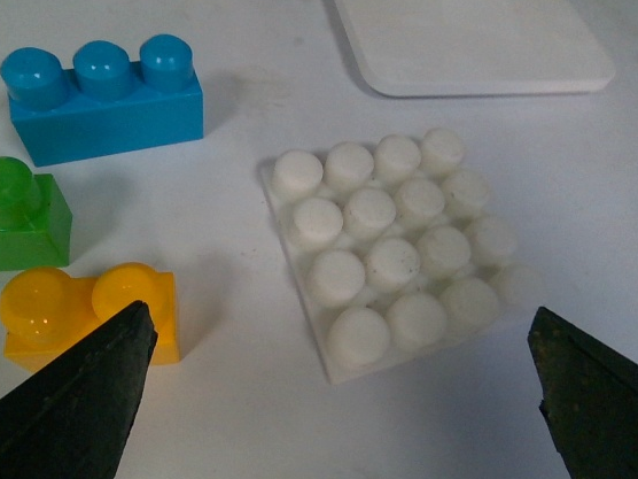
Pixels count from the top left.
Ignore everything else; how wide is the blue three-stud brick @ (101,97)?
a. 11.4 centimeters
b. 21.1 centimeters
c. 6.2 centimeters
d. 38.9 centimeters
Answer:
c
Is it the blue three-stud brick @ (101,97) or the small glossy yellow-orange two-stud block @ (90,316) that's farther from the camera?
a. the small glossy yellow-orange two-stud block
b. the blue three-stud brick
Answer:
b
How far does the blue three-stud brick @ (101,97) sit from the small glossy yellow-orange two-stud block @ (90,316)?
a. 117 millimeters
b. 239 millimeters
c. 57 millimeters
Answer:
a
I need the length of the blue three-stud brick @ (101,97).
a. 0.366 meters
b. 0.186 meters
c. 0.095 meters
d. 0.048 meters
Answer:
c
